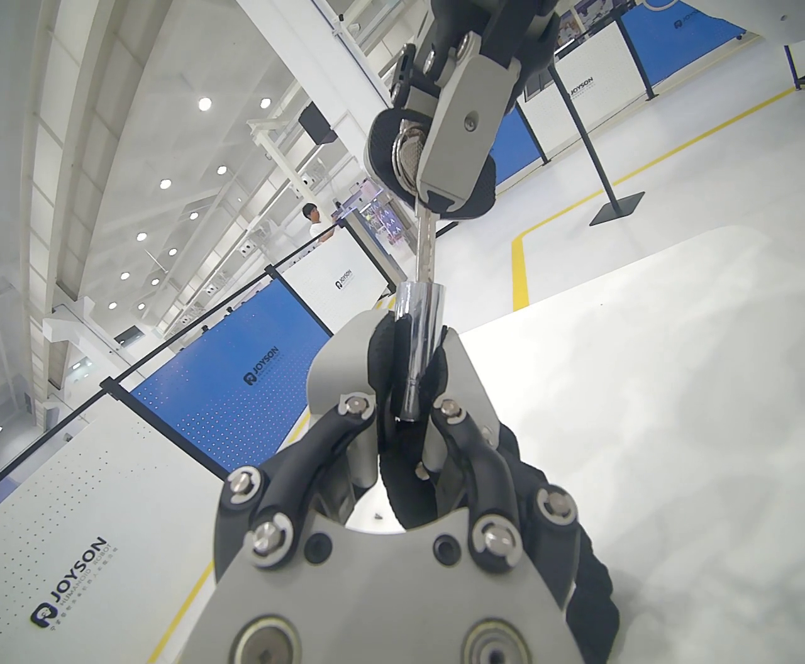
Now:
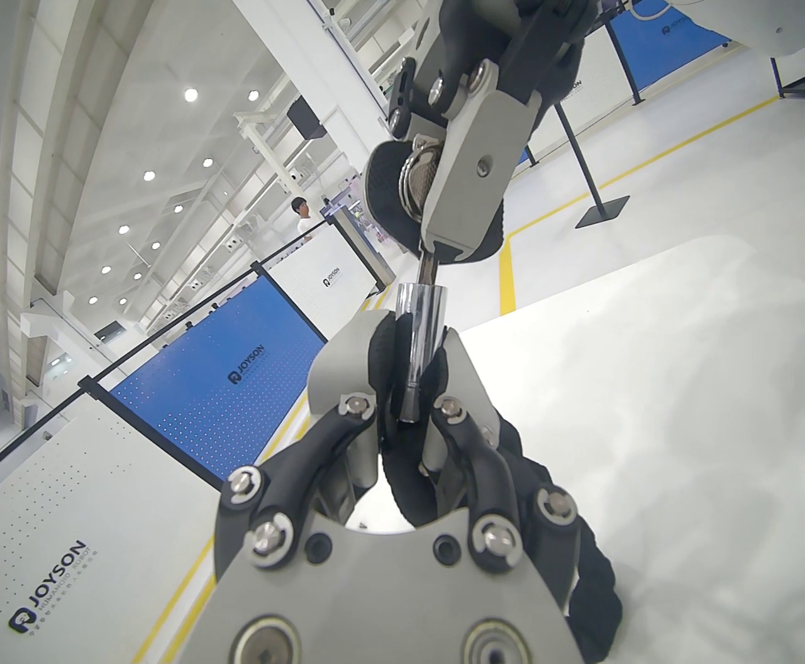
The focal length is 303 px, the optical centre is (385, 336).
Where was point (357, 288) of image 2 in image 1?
[369, 290]
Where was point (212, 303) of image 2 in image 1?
[227, 307]
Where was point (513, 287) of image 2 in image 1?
[526, 286]
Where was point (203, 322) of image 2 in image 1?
[218, 326]
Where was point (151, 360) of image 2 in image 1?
[168, 363]
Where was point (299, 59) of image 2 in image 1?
[310, 65]
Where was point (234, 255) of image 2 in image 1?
[248, 260]
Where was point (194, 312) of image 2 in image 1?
[209, 315]
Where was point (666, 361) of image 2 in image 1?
[681, 351]
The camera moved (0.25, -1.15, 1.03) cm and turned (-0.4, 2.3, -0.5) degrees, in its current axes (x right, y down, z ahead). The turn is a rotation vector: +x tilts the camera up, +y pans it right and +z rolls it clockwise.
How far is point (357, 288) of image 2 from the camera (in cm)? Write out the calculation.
In image 1: (369, 290)
Lens distortion: small
Corrected for the turn = (369, 290) rotated by (0.4, -2.3, 0.5) degrees = (357, 288)
Disparity in x = 357 - 357 = 0 px, too small to triangulate
Depth by eye: about 376.7 cm
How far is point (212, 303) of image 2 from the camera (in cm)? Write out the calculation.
In image 1: (227, 307)
Lens distortion: small
Corrected for the turn = (227, 307) rotated by (0.4, -2.3, 0.5) degrees = (211, 303)
Disparity in x = 211 - 212 = -1 px, too small to triangulate
Depth by eye: about 230.1 cm
